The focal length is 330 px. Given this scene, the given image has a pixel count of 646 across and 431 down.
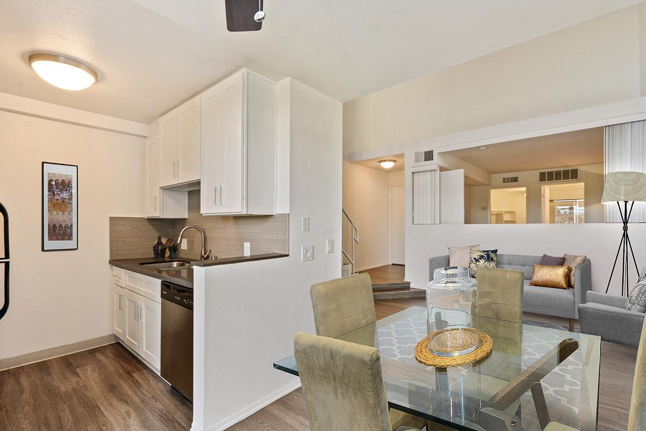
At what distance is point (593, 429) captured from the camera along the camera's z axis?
1.15m

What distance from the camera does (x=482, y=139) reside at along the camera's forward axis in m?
5.66

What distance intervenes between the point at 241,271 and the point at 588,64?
6.15 metres

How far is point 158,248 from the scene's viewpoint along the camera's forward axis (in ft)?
12.7

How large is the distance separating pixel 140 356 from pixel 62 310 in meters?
1.03

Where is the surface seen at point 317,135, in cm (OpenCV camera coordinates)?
(-5, -71, 288)

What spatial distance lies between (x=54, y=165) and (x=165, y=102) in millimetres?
1322

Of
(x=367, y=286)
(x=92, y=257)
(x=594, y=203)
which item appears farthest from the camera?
(x=594, y=203)

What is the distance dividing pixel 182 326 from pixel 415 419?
5.40ft

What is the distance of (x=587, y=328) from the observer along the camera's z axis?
2861mm

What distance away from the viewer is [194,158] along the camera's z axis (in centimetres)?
297

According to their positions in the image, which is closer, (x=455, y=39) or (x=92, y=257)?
(x=455, y=39)

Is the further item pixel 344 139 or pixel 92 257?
pixel 344 139

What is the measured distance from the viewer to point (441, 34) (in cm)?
202

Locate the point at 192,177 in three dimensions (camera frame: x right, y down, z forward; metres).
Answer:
(-1.20, -0.35, 3.00)

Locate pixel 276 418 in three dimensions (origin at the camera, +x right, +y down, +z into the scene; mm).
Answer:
(-313, 1382, 2215)

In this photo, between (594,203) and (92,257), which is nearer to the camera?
(92,257)

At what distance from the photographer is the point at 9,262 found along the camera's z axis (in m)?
3.03

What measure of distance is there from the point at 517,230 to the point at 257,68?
4.97m

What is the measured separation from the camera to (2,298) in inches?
117

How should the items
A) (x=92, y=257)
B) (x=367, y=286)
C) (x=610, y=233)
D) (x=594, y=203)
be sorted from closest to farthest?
1. (x=367, y=286)
2. (x=92, y=257)
3. (x=610, y=233)
4. (x=594, y=203)

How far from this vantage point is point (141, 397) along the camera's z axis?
248 cm

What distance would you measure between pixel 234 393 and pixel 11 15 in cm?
262
